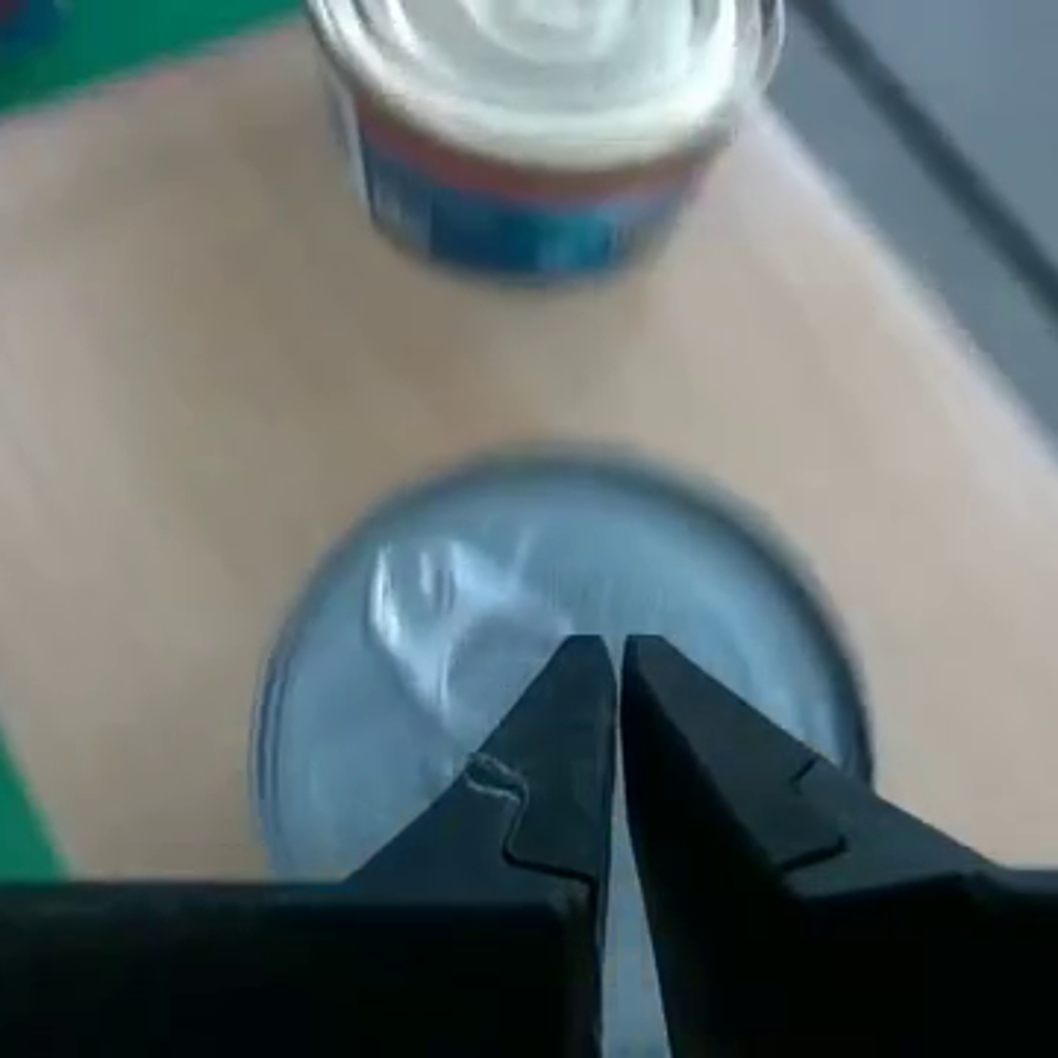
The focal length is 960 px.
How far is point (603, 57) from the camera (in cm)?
16.3
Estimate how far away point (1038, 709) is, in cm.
17.4
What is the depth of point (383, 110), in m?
0.155
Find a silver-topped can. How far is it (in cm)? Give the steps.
Position in the image: (536, 113)
Edge pixels: (342, 139), (727, 139)
Span in pixels = 727 − 342 = 385 px
True span ≈ 6.8 cm
Depth = focal length × true span ÷ span in pixels = 960 × 6.8 ÷ 385 = 17.0 cm
